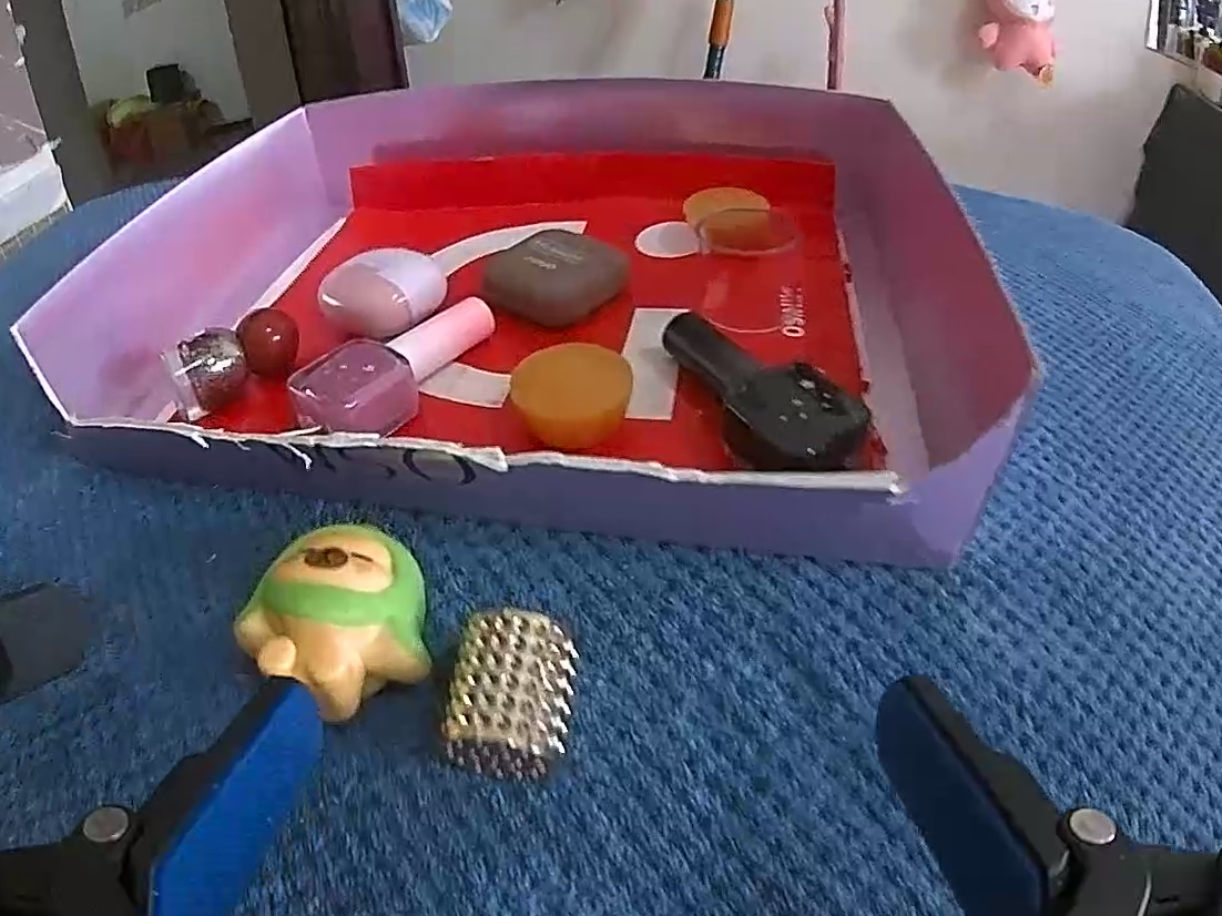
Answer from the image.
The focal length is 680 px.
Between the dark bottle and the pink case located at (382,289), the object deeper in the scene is the pink case.
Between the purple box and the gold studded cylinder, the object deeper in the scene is the purple box.
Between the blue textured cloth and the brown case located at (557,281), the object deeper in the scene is the brown case.
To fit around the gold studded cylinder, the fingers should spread 2.7 cm.
